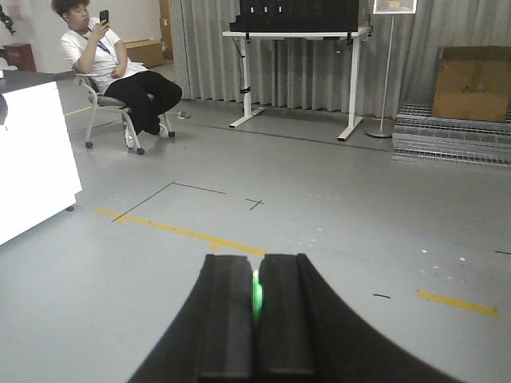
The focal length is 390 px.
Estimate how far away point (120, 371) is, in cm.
129.0
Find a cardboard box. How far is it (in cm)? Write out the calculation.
Position in the image: (474, 73)
Opposite edges: (470, 119), (476, 47)
Size in pixels = √((476 - 470)² + (119 - 47)²) = 72 px
Real size ≈ 51.9 cm
Distance = focal length · real size / size in pixels = 390 · 51.9 / 72 = 281.1 cm
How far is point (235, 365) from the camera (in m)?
0.078
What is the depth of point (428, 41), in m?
3.384
